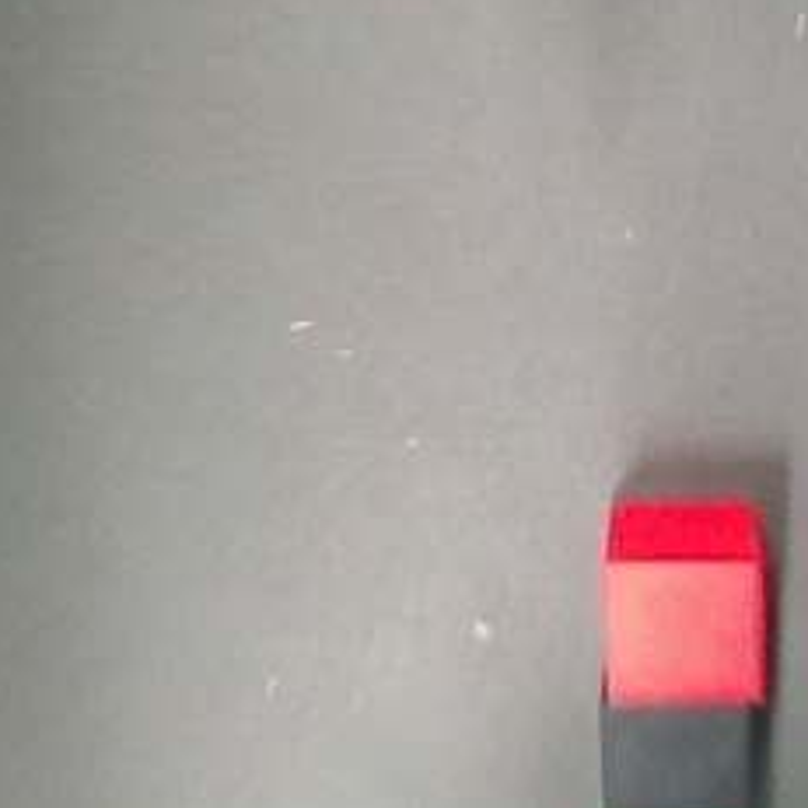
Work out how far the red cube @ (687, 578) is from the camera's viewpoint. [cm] 28.5 cm
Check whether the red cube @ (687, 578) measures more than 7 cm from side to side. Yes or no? no
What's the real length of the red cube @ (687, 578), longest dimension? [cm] 4.7 cm
